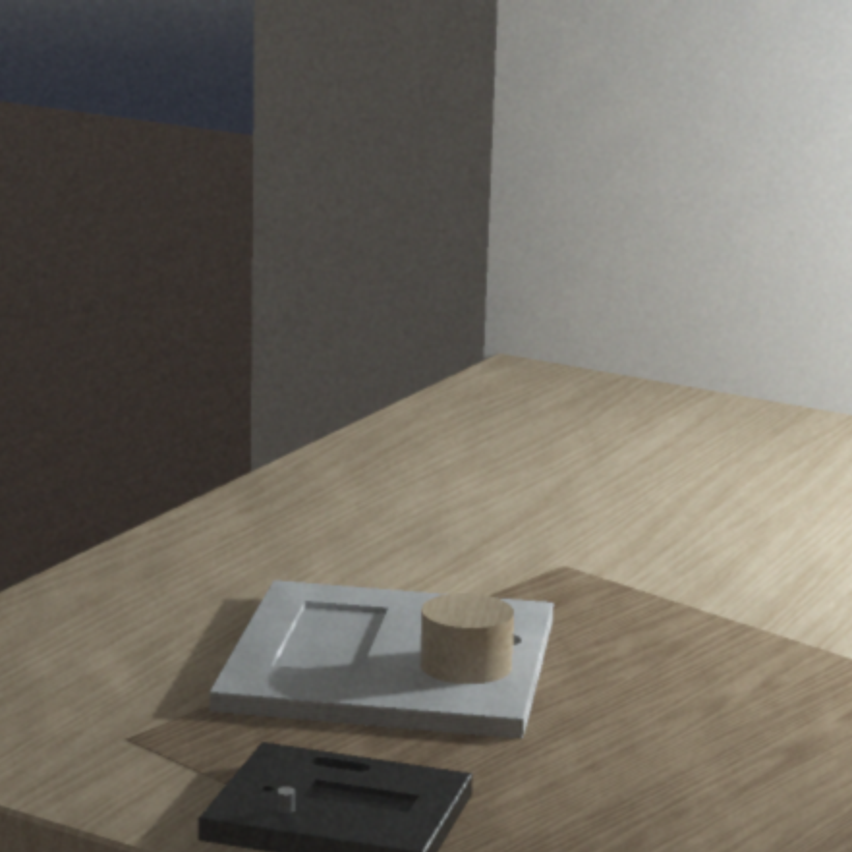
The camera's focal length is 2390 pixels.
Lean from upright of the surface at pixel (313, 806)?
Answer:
Roughly 83°
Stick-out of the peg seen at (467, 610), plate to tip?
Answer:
Roughly 0.028m
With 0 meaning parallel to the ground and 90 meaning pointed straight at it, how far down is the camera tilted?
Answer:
Roughly 17°
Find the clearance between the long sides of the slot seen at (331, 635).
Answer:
Roughly 0.042m
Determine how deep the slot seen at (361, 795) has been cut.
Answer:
Roughly 0.003m
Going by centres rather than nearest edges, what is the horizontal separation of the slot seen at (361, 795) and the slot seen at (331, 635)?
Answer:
Roughly 0.173m
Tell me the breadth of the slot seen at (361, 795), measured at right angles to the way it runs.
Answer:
Roughly 0.017m
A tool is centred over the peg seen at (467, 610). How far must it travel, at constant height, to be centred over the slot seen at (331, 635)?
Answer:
Roughly 0.071m
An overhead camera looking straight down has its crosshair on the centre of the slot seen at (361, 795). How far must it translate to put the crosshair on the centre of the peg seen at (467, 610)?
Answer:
Roughly 0.147m
